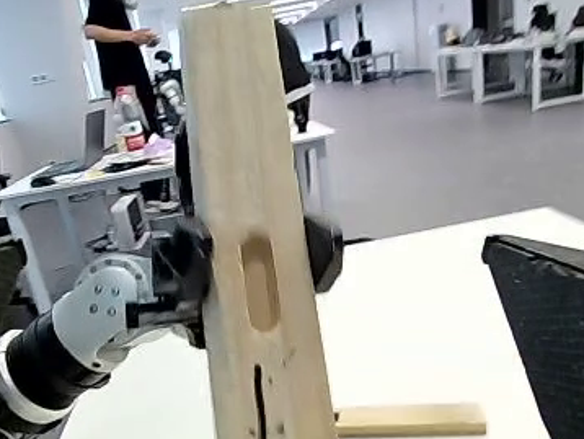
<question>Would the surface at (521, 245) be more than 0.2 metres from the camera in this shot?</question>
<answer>no</answer>
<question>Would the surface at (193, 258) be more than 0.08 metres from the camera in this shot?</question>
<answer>yes</answer>
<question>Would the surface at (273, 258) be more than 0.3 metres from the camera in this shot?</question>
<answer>no</answer>
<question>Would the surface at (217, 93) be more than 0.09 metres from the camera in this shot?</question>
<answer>yes</answer>
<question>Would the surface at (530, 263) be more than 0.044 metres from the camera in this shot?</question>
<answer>yes</answer>
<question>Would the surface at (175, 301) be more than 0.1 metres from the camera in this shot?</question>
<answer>yes</answer>
